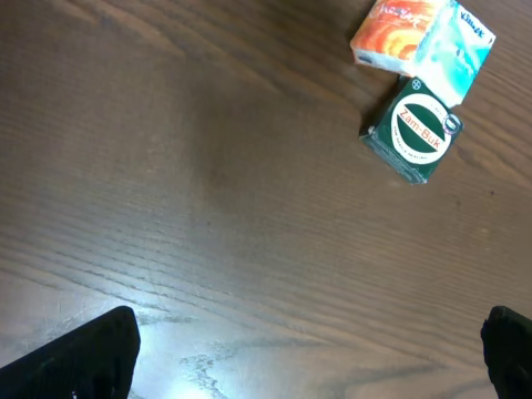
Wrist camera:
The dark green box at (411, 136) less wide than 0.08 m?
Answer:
Yes.
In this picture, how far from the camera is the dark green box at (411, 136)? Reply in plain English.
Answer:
The estimated depth of the dark green box at (411, 136) from the camera is 11.2 in.
